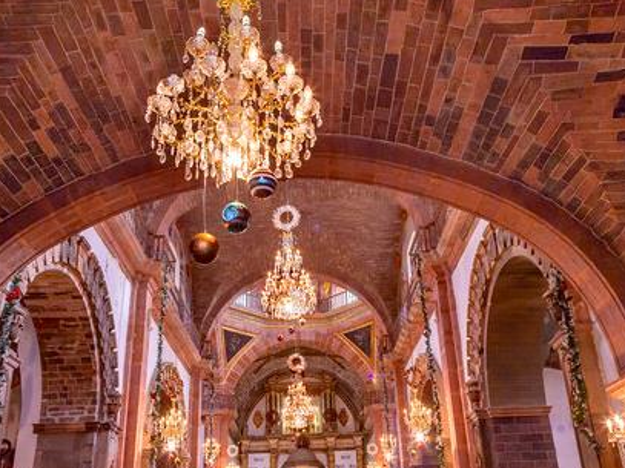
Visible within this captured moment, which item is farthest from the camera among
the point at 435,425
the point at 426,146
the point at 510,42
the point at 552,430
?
the point at 435,425

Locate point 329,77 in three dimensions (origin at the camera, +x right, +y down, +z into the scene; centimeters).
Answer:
(16, -153, 596)

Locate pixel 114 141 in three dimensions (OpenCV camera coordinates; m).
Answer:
(-2.08, -0.97, 6.33)

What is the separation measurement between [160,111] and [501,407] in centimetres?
737

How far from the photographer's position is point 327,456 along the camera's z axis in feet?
101

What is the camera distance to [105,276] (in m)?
10.5

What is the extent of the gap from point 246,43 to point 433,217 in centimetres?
820

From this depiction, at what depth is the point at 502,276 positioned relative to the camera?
9.06 meters

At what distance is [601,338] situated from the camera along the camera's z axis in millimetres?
6552

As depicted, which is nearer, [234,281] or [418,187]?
[418,187]

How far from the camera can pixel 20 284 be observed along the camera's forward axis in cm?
740

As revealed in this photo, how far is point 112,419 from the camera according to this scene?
1027cm

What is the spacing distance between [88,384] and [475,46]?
27.3 ft

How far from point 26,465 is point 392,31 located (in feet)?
29.8

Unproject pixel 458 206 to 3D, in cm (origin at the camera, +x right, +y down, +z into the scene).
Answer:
(160, -30, 668)

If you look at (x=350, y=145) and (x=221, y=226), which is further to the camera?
(x=221, y=226)

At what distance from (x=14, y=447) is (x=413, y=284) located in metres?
9.36

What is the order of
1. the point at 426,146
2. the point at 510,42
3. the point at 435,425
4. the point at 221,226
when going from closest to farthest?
1. the point at 510,42
2. the point at 426,146
3. the point at 435,425
4. the point at 221,226

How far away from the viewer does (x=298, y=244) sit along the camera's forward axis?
18761 millimetres

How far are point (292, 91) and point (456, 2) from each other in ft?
4.89

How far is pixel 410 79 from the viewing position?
19.0 feet

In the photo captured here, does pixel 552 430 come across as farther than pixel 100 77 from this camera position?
Yes

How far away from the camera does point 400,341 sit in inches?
666
